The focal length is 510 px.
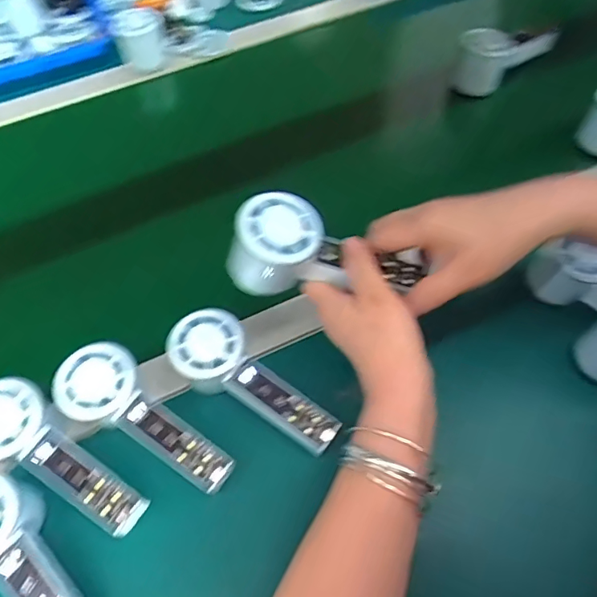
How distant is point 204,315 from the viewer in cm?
41.7

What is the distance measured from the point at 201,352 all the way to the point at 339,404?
128 mm

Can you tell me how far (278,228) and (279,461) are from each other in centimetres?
19.7

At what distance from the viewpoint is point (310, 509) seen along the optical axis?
0.410 meters

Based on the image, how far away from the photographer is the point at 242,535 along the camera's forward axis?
0.408 metres

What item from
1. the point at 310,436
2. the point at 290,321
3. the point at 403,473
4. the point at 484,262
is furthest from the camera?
the point at 290,321

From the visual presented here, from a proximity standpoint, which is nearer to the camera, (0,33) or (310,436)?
(310,436)

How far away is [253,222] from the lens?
0.350 meters

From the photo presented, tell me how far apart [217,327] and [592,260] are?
32.0 cm

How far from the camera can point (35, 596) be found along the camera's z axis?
34.0cm

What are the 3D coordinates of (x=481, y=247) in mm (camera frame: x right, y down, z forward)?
(124, -34, 342)

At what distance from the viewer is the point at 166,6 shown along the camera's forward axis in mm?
736

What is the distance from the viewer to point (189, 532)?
1.321 feet

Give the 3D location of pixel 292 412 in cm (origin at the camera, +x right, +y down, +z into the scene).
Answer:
(-0.5, 9.1, 40.1)

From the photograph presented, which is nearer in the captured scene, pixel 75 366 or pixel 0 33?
pixel 75 366

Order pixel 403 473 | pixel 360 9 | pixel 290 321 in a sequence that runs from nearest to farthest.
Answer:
pixel 403 473
pixel 290 321
pixel 360 9

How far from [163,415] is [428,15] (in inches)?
31.85

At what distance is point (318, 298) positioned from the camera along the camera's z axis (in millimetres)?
377

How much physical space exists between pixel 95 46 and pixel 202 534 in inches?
23.78

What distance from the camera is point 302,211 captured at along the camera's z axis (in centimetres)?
36.3

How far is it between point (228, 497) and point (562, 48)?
71.1cm

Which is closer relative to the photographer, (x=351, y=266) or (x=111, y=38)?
(x=351, y=266)

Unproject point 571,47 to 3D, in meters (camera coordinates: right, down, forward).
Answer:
(0.375, -0.344, 0.694)
